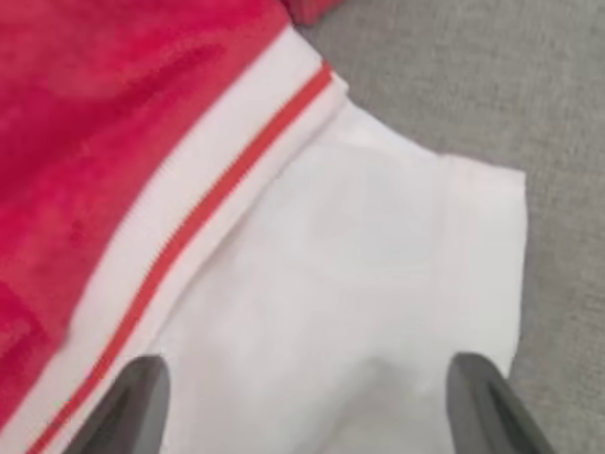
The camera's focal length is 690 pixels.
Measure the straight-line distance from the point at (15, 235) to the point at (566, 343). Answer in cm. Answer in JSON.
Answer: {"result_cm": 11.6}
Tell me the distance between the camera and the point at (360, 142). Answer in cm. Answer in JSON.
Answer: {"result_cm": 14.8}
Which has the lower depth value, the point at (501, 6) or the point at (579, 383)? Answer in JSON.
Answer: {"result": "point at (579, 383)"}
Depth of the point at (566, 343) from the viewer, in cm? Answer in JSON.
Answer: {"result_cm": 14.6}
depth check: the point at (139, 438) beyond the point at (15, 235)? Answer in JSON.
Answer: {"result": false}
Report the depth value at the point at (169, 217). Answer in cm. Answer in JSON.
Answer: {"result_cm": 13.9}
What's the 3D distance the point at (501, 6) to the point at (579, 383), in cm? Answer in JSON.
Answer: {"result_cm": 10.1}
